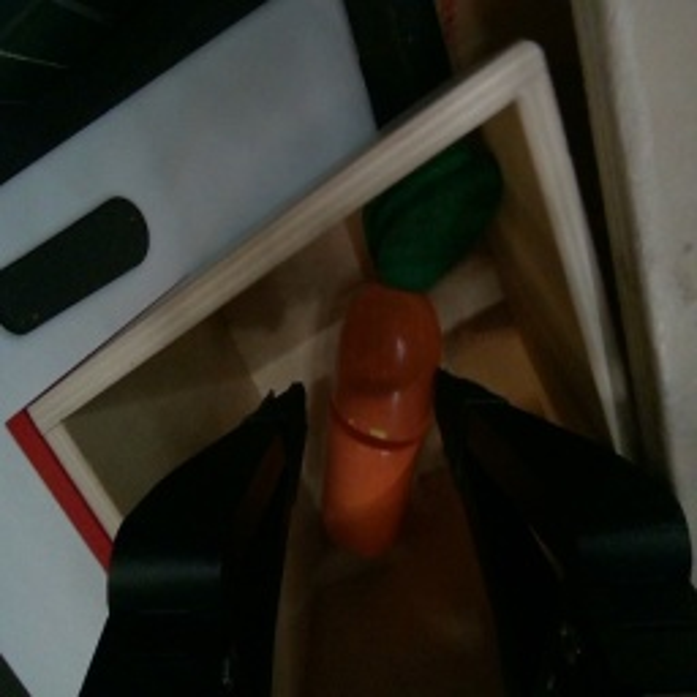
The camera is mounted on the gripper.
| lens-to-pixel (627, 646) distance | 65 millimetres |
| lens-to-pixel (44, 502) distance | 211 millimetres |
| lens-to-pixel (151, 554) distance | 71 millimetres |
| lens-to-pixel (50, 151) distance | 172 millimetres |
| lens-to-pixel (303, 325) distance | 184 millimetres |
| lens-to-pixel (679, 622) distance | 67 millimetres |
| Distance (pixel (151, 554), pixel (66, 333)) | 155 millimetres |
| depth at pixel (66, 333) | 190 millimetres |
